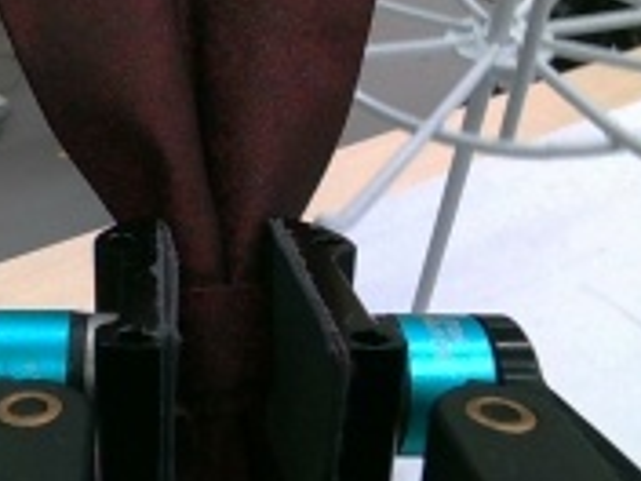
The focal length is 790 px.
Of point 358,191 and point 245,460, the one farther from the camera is point 358,191.
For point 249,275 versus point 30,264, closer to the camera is point 249,275.
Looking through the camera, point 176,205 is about 9.0 cm away.
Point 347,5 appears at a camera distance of 10.2 cm.
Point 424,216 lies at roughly 49.1 cm from the camera.
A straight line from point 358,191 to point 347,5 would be 42.1 cm long.
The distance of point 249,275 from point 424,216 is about 40.3 cm.
